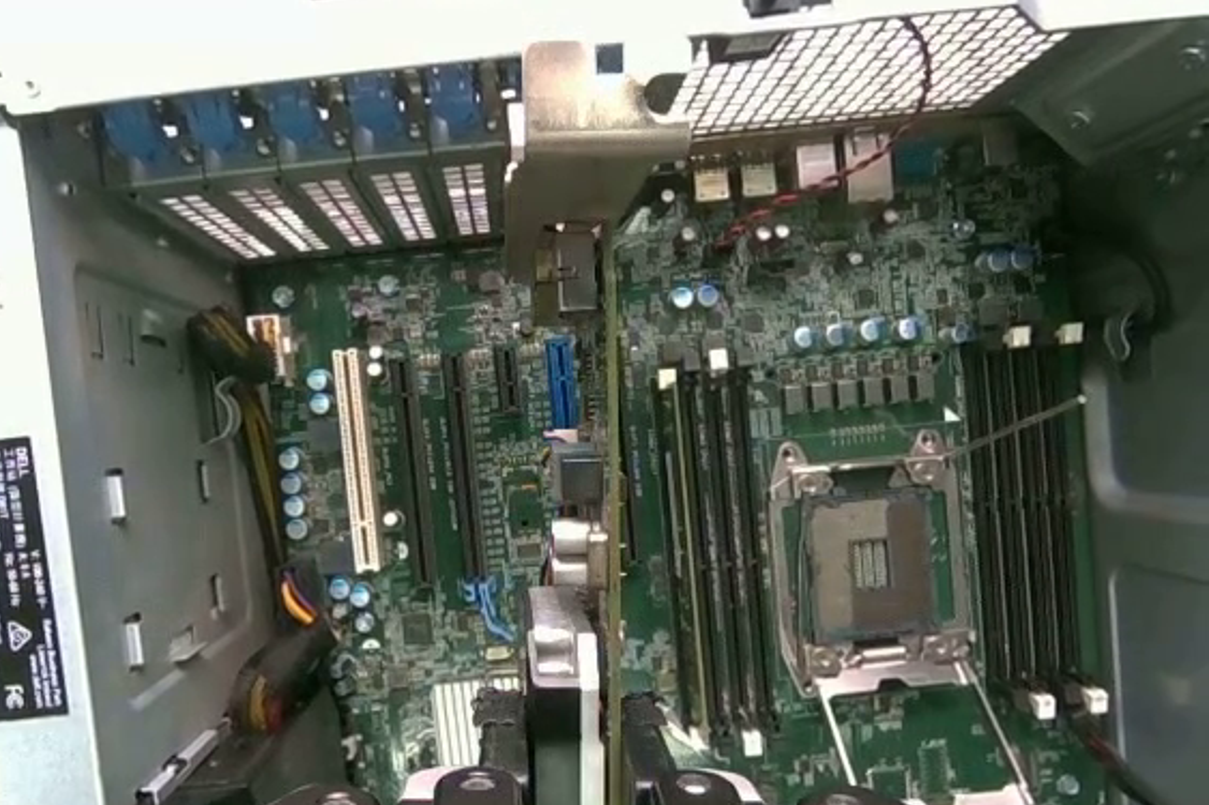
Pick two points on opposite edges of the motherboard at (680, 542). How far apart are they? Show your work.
Real size: about 30.5 cm
Edge pixels: (327, 585), (1082, 495)
Size in the image = sqrt((1082 - 327)^2 + (585 - 495)^2) = 760 px
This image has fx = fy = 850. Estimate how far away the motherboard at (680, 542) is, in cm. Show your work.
Distance from the camera = focal length * real size / size in the image = 850 * 30.5 / 760 = 34.1 cm
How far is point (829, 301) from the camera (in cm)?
33.6
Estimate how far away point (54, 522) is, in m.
0.193
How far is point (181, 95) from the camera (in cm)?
18.8
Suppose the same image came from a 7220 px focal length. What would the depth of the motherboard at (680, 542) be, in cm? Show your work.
Distance from the camera = focal length * real size / size in the image = 7220 * 30.5 / 760 = 289.8 cm
